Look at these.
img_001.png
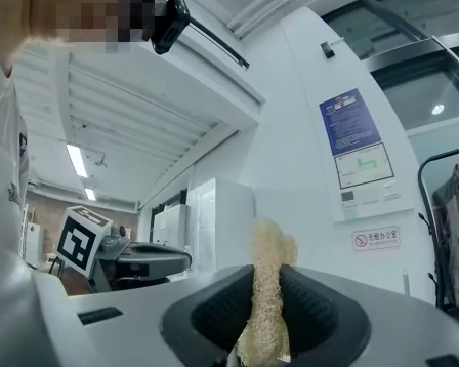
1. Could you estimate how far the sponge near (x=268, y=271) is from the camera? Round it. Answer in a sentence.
The sponge near (x=268, y=271) lies at roughly 0.09 meters from the camera.
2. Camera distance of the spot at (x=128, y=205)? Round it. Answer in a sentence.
The distance between the lens and the spot at (x=128, y=205) is 4.78 meters.
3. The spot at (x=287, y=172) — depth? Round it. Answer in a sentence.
The camera sees the spot at (x=287, y=172) at a depth of 1.06 meters.
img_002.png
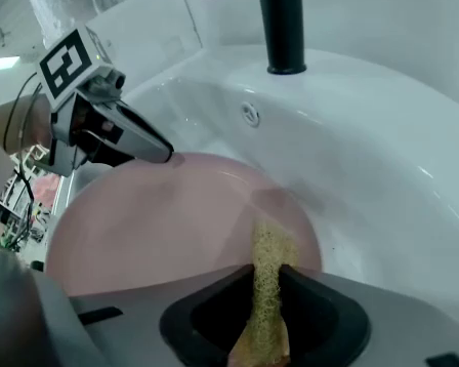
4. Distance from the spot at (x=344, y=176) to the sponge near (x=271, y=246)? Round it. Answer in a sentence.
distance from the sponge near (x=271, y=246) to the spot at (x=344, y=176) is roughly 0.08 meters
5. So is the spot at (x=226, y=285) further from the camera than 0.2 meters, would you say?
No
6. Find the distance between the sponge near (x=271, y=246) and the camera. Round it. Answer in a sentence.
The range from the camera to the sponge near (x=271, y=246) is 0.10 meters.
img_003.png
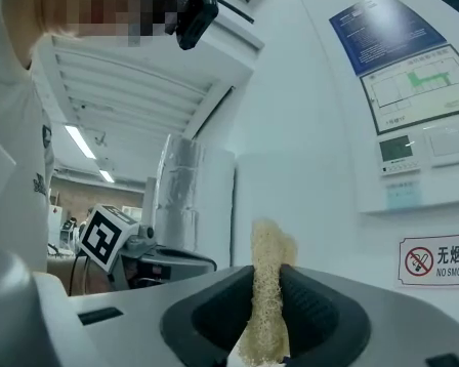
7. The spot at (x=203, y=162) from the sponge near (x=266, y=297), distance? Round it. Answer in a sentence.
The spot at (x=203, y=162) and the sponge near (x=266, y=297) are 0.72 meters apart.
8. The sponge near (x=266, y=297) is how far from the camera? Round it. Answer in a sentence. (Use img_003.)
From the lens, the sponge near (x=266, y=297) is about 0.09 meters away.
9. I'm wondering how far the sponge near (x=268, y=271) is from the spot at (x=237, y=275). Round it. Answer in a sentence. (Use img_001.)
The distance of the spot at (x=237, y=275) from the sponge near (x=268, y=271) is about 0.02 meters.
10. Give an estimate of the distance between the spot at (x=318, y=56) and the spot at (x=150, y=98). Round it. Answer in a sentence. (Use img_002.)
distance from the spot at (x=318, y=56) to the spot at (x=150, y=98) is roughly 0.33 meters
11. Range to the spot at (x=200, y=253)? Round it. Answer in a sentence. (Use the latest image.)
The spot at (x=200, y=253) sits 0.66 meters from the camera.
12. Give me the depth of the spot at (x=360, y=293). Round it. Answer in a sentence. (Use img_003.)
The spot at (x=360, y=293) sits 0.05 meters from the camera.
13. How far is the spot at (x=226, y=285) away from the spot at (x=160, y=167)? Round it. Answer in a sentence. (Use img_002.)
The actual distance between the spot at (x=226, y=285) and the spot at (x=160, y=167) is close to 0.18 meters.
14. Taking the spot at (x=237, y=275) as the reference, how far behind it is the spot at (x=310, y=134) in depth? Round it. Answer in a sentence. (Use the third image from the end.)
The spot at (x=310, y=134) sits deeper in the scene than the spot at (x=237, y=275), by 0.89 meters.
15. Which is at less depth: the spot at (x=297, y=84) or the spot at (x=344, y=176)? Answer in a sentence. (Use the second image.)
Looking at the spot at (x=297, y=84) and the spot at (x=344, y=176), what sits nearer the lens is the spot at (x=344, y=176).
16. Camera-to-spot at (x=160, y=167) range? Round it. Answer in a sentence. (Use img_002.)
Looking through the camera, the spot at (x=160, y=167) is about 0.21 meters away.
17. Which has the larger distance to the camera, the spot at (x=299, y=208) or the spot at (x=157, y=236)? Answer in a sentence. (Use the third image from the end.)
When the spot at (x=299, y=208) and the spot at (x=157, y=236) are compared by camera distance, the farther is the spot at (x=157, y=236).
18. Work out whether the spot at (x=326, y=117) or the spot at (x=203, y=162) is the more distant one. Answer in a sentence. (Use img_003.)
When the spot at (x=326, y=117) and the spot at (x=203, y=162) are compared by camera distance, the farther is the spot at (x=203, y=162).
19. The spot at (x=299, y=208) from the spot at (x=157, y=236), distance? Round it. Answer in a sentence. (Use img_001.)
The spot at (x=157, y=236) lies at a distance from the spot at (x=299, y=208) of about 1.48 meters.
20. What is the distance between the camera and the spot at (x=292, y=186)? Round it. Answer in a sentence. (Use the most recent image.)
From the lens, the spot at (x=292, y=186) is about 0.51 meters away.
